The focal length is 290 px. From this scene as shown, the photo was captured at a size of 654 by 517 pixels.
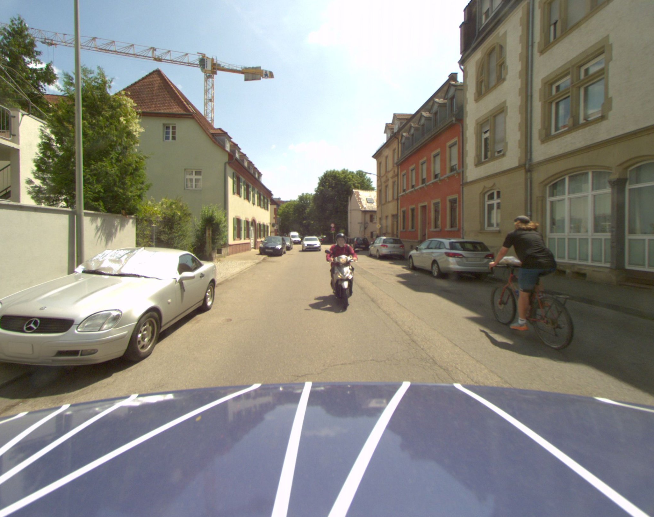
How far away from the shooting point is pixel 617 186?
8527 millimetres

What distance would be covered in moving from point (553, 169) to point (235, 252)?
1873 cm

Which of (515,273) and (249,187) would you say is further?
(249,187)

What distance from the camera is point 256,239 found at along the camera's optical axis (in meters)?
30.0

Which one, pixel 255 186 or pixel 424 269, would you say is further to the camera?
pixel 255 186

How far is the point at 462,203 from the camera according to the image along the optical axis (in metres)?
16.5

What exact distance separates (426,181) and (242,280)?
16001 mm

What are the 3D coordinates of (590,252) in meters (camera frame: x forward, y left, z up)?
(9.72, -8.23, 0.22)

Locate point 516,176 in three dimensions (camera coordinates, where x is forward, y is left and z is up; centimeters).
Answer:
(1204, -759, 337)

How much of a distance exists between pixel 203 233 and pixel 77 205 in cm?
1004

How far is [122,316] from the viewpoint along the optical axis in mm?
3260

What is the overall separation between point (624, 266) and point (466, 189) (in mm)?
7990

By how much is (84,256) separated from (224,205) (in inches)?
535

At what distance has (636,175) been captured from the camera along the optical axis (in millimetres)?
8552

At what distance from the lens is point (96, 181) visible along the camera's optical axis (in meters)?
6.92

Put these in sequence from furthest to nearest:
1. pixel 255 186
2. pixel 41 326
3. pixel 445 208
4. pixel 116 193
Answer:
pixel 255 186 → pixel 445 208 → pixel 116 193 → pixel 41 326

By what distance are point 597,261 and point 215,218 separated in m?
16.2

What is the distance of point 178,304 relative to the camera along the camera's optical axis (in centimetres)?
452

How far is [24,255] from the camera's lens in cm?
505

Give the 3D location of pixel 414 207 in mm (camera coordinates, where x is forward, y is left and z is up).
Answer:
(23921, -6974, 4218)

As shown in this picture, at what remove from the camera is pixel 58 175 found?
6.79 m

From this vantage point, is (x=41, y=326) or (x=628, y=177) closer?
(x=41, y=326)

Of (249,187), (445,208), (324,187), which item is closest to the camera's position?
(445,208)
